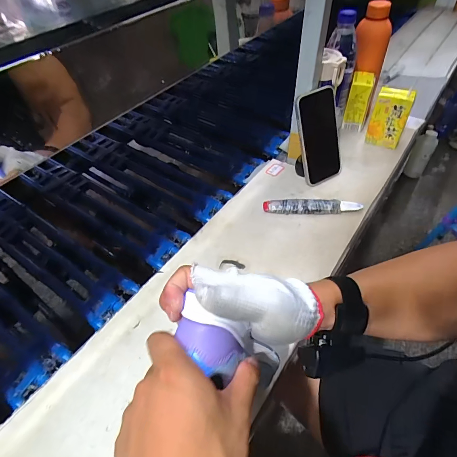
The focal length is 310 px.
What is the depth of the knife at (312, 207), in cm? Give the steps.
Edge pixels: (262, 206), (363, 206)
Physical size across the line of sight ≈ 17.8 cm
Apparent size = 363 - 262 = 101 px
Distance = focal length * physical size / apparent size = 310 * 17.8 / 101 = 54.6 cm
